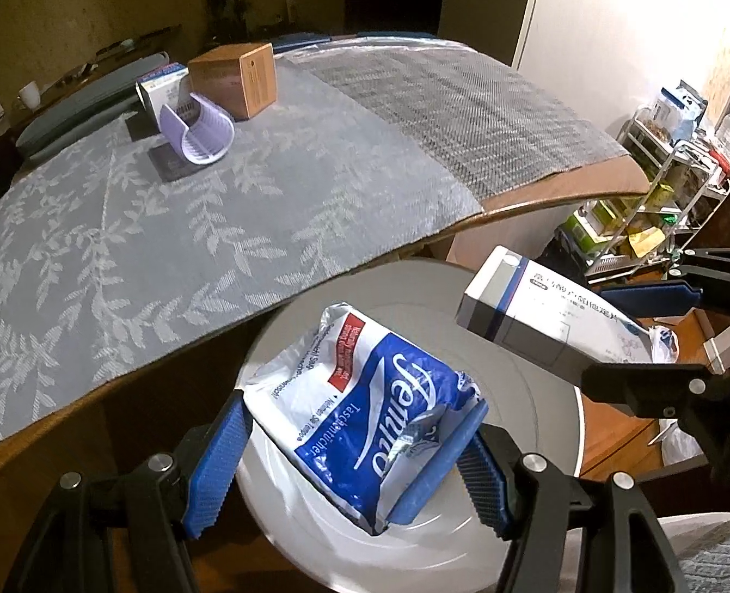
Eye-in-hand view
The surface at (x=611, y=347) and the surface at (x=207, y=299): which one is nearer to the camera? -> The surface at (x=611, y=347).
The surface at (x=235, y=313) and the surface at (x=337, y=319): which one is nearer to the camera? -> The surface at (x=337, y=319).
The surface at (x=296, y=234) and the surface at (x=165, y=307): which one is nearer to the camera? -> The surface at (x=165, y=307).
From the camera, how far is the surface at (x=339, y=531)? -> 7.6 in.
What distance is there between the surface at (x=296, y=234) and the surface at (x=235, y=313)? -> 2.0 in.
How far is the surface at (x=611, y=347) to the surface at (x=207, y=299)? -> 7.0 in.
